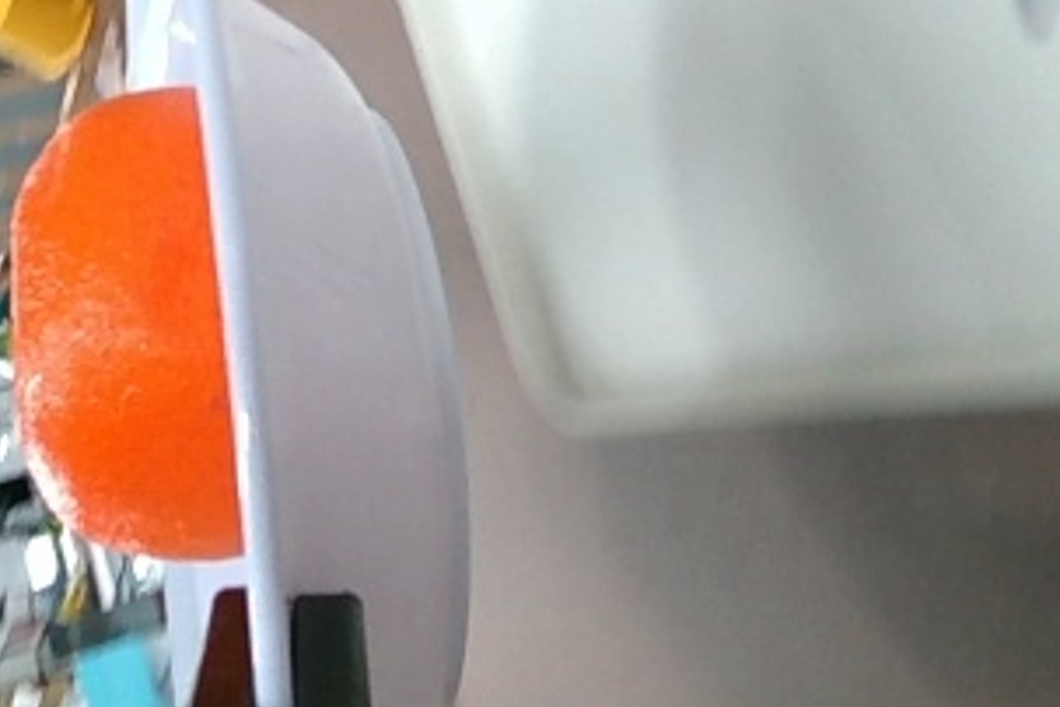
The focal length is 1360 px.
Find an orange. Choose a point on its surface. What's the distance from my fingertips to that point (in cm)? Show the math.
Where the fingertips would meet: at (296, 659), depth ~ 16.4 cm
Orange: at (117, 302), depth ~ 18.0 cm
Ahead = object depth - fingertip depth = 18.0 - 16.4 = 1.6 cm
Right of the fingertips ~ -2.5 cm
Down from the fingertips ~ -4.2 cm
Total distance = sqrt(ahead**2 + right**2 + down**2) = sqrt(1.6**2 + (-2.5)**2 + (-4.2)**2) = 5.1 cm
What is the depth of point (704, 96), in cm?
30.4
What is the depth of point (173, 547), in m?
0.18
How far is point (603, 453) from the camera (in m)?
0.41
